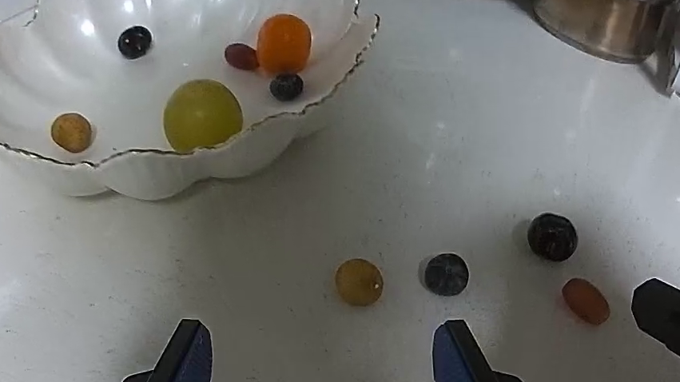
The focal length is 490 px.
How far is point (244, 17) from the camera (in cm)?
39.8
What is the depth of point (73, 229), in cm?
26.8
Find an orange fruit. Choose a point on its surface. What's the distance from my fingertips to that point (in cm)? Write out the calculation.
Where the fingertips would meet: at (322, 331), depth ≈ 13.1 cm
Orange fruit: at (285, 37), depth ≈ 33.5 cm
Ahead = object depth − fingertip depth = 33.5 − 13.1 = 20.4 cm
Right of the fingertips ≈ -2.6 cm
Down from the fingertips ≈ -15.1 cm
Straight-line distance = √(ahead² + right² + down²) = √(20.4² + (-2.6)² + (-15.1)²) = 25.5 cm
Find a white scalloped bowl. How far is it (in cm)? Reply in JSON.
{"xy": [54, 63], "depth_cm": 34.7}
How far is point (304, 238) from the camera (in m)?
0.270
